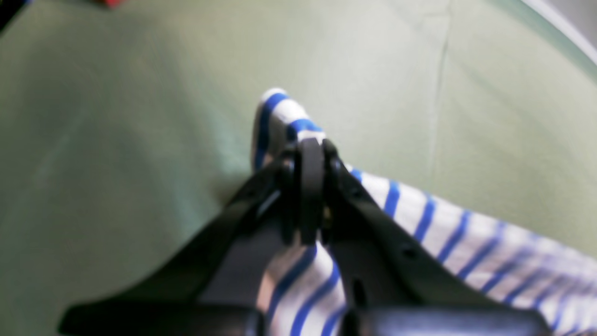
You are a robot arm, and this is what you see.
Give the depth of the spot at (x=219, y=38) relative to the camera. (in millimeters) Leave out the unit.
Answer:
206
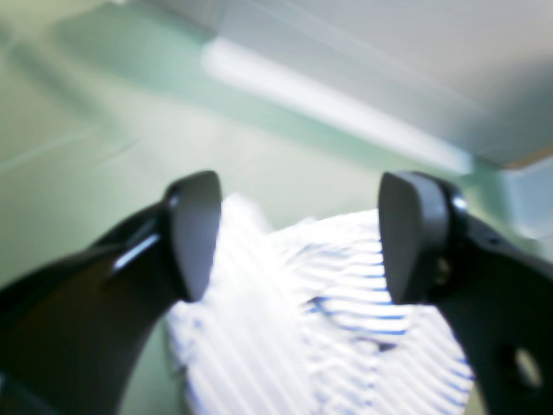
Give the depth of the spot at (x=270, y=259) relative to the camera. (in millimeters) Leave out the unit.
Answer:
394
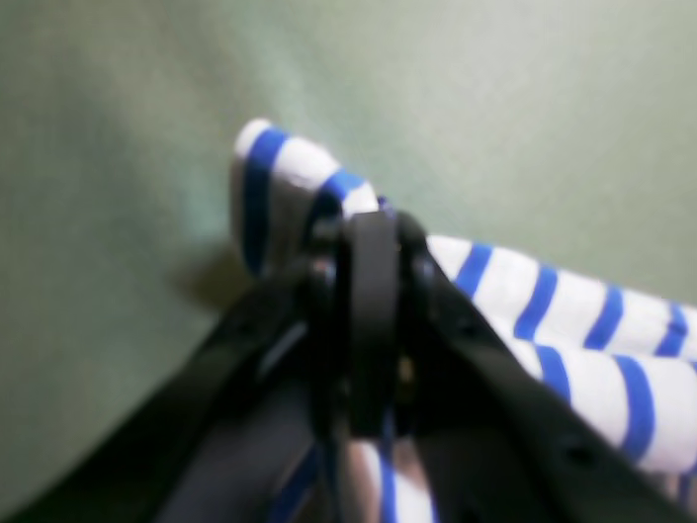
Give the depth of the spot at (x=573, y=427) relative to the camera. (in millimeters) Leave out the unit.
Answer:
65
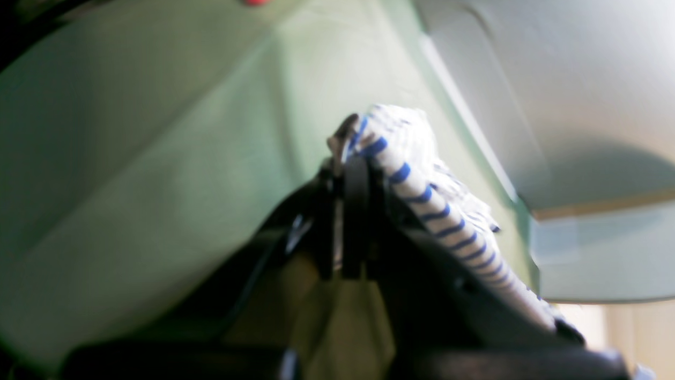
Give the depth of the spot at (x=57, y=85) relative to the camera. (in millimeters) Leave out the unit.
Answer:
214
